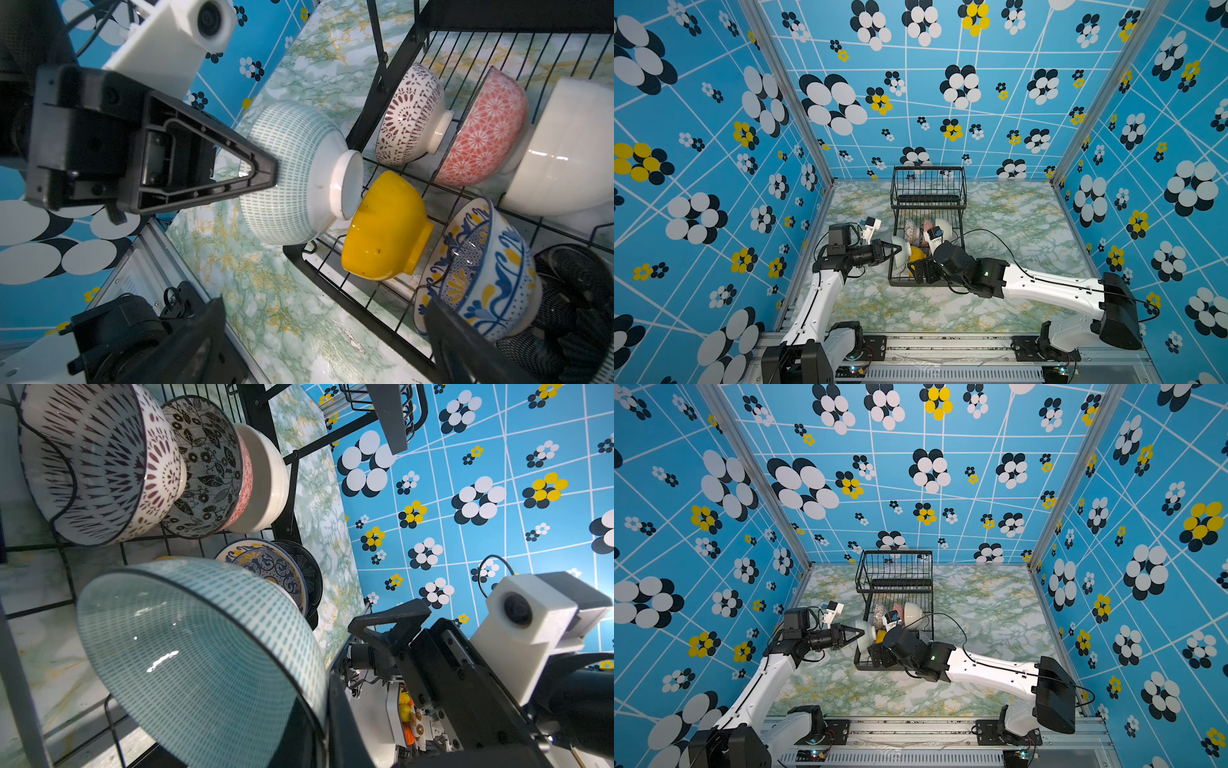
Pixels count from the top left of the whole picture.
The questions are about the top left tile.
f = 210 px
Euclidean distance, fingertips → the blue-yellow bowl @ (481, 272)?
11 centimeters
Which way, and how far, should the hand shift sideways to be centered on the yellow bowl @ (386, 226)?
Right: 6 centimeters
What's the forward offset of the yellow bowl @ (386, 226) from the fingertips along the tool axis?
9 centimeters
